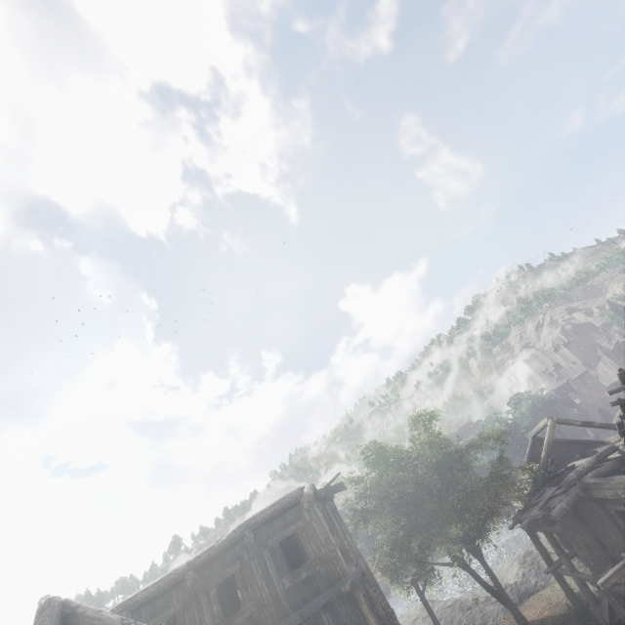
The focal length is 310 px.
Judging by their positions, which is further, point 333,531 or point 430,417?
point 430,417

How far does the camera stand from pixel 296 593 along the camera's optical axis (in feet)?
32.0

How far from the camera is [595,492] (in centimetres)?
1545

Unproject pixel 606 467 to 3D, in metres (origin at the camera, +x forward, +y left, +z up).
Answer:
(16.47, -15.52, -8.16)

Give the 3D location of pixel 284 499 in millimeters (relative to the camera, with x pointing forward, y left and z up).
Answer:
(11117, 990, -6653)

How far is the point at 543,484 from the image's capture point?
20375 millimetres

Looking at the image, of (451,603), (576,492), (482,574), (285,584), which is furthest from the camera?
(482,574)

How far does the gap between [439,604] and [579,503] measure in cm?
1697

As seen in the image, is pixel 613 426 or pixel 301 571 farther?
pixel 613 426

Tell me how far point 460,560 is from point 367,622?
46.6ft

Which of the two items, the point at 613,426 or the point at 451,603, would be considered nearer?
the point at 613,426

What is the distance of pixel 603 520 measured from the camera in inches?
620

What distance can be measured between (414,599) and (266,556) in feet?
143

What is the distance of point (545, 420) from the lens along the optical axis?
75.4ft

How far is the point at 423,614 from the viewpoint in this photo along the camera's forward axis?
2612 cm

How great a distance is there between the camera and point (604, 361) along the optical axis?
6294cm

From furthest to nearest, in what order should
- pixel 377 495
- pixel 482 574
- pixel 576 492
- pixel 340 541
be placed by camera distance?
pixel 482 574 → pixel 377 495 → pixel 576 492 → pixel 340 541

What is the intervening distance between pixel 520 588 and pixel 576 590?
4771mm

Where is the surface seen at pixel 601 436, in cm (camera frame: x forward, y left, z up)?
(5694, -5258, -2251)

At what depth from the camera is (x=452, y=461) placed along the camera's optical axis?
20344 mm

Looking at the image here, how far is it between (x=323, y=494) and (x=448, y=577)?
4273 centimetres

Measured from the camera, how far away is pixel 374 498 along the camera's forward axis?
67.4 ft

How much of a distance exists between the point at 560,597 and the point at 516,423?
138ft
